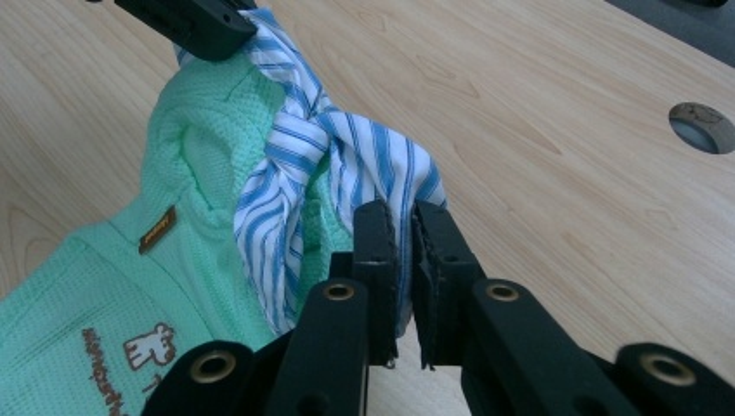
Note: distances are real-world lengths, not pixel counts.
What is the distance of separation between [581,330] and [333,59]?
248 mm

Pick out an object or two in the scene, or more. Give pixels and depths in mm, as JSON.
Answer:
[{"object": "mint-green garment", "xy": [106, 286], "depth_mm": 203}, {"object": "striped cloth", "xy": [347, 165], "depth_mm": 98}]

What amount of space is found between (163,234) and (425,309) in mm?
189

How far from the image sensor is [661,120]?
0.28 m

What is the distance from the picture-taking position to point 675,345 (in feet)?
0.66

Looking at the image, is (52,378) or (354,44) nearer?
(52,378)

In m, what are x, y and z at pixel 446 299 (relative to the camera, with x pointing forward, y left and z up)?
(0.072, -0.015, -0.017)

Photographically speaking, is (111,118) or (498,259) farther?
(111,118)

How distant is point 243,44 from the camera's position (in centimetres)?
13.5

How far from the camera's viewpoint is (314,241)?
10.5 cm

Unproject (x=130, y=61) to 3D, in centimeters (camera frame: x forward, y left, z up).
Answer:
(28.4, 17.9, 11.1)

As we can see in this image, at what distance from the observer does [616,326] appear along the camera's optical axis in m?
0.20

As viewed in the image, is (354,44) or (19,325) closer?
(19,325)

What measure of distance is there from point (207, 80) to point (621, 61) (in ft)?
1.06

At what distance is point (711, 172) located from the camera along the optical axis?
0.844 feet

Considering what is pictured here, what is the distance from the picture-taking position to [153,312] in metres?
0.20

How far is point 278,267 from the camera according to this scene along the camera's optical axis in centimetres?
9.5

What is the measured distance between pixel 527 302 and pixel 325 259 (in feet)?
0.17
